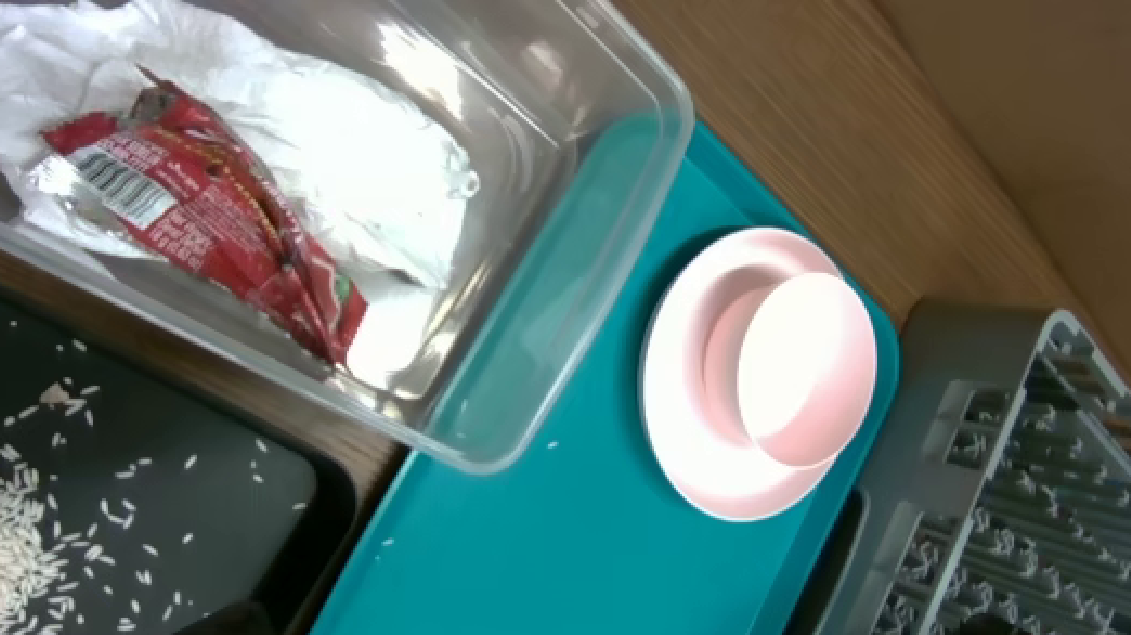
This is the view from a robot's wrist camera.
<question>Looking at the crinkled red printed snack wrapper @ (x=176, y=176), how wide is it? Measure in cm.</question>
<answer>4.9</answer>
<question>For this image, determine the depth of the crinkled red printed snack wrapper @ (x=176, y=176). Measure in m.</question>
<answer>0.246</answer>
